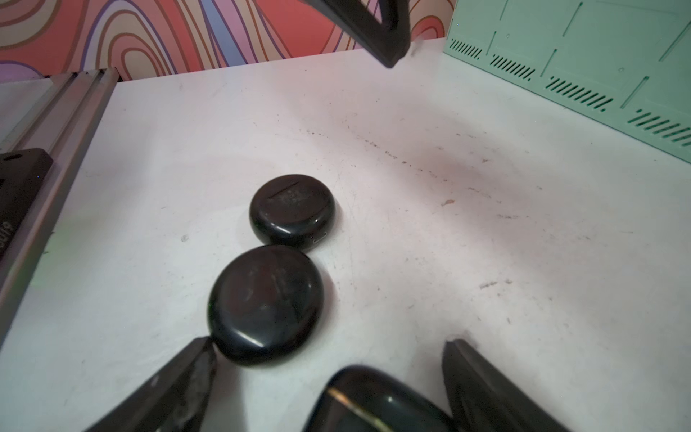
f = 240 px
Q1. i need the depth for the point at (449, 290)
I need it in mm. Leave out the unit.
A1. 120

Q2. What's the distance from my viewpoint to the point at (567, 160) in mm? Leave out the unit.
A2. 197

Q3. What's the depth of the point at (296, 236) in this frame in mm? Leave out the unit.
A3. 124

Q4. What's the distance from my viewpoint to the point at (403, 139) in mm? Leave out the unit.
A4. 214

